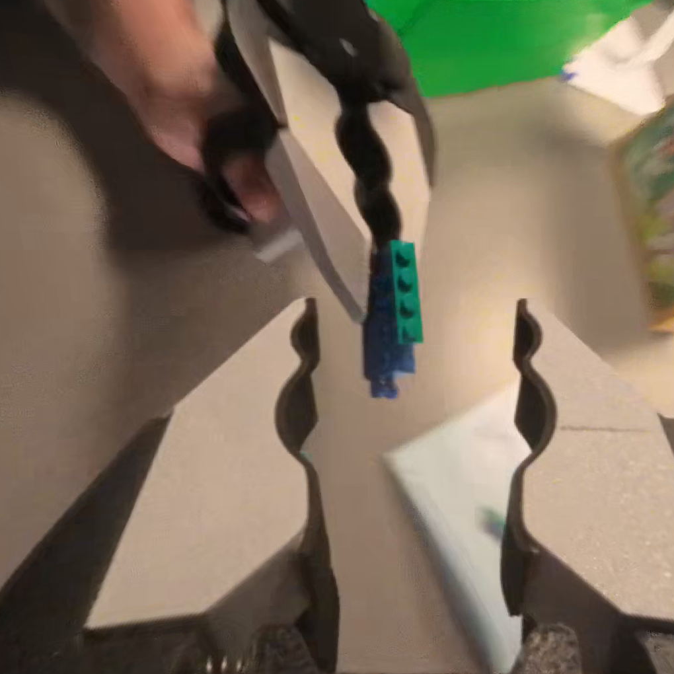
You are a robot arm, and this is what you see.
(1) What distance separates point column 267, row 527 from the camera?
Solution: The camera sees point column 267, row 527 at a depth of 7.5 cm.
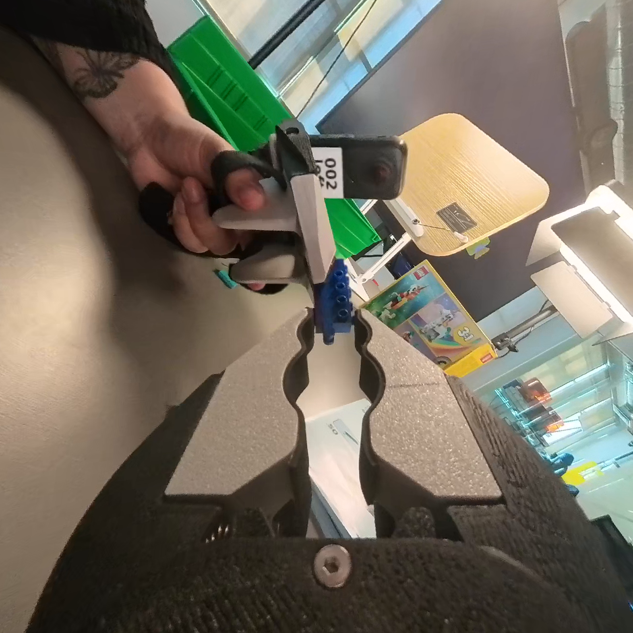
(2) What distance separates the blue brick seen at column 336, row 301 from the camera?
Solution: The camera sees the blue brick seen at column 336, row 301 at a depth of 14.8 cm.
